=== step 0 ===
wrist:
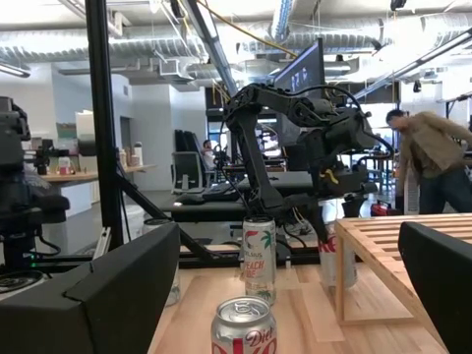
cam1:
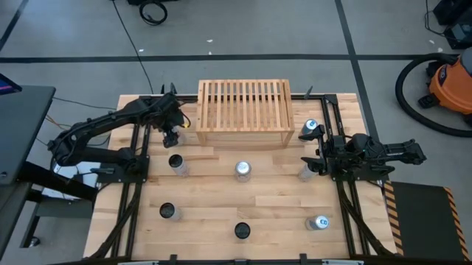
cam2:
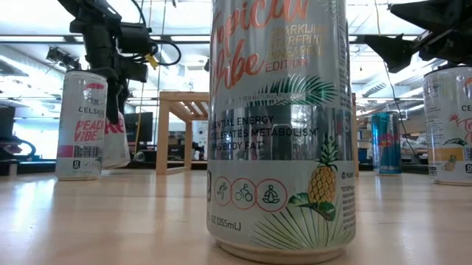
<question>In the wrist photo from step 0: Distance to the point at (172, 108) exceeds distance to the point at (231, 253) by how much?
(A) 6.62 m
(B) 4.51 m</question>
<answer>(B)</answer>
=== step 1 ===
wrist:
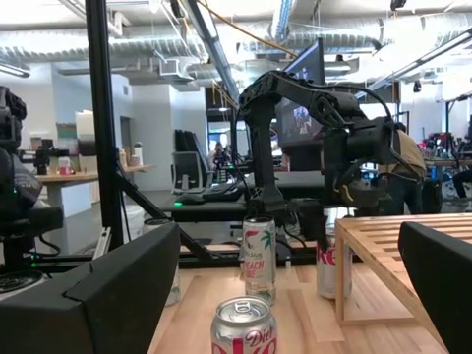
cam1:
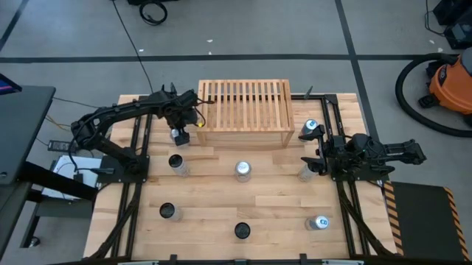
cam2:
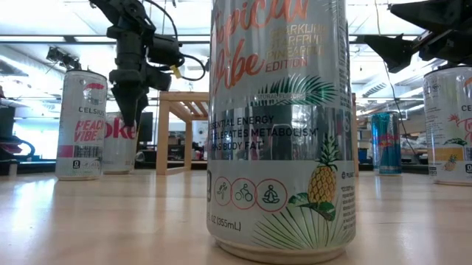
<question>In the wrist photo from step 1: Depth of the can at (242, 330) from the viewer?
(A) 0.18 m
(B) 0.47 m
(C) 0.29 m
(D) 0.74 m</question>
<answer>(C)</answer>
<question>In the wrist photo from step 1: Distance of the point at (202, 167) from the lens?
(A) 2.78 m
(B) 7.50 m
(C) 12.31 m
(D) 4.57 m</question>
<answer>(D)</answer>
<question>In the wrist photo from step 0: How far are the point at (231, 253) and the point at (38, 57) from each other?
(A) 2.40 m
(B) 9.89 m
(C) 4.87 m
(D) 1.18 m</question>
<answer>(C)</answer>
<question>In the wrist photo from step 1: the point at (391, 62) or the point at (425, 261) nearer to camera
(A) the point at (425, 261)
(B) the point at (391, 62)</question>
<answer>(A)</answer>
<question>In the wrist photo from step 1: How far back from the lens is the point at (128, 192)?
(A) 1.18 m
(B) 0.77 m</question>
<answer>(B)</answer>
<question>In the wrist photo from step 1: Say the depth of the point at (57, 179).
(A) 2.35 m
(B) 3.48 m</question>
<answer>(A)</answer>
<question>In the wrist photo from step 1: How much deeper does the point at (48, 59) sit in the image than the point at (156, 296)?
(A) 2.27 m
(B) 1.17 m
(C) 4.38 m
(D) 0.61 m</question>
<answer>(C)</answer>
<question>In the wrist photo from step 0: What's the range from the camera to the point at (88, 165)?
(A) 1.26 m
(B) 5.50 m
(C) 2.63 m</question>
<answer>(C)</answer>
